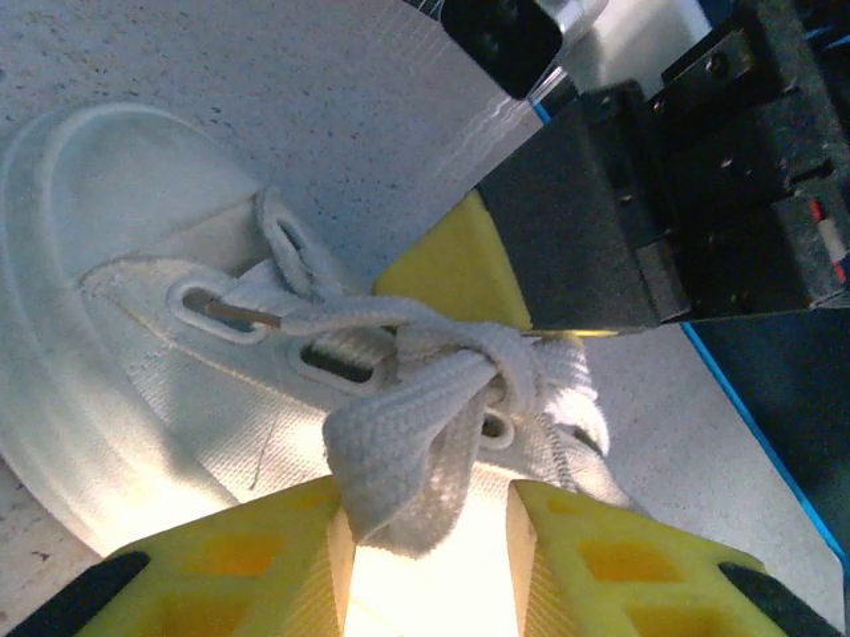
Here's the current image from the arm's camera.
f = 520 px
How far are the fingers' ends from the sneaker at (157, 412)? Don't use digits.
=> sixty-two millimetres
